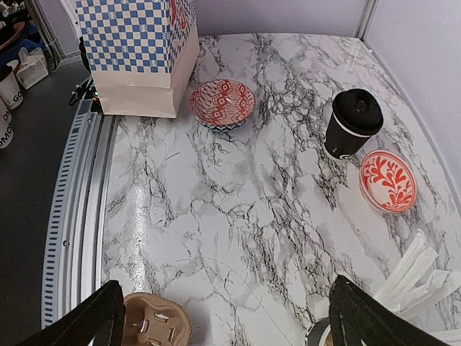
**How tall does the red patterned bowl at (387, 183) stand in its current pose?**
0.051 metres.

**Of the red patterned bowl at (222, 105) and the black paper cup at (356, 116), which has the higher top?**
The black paper cup.

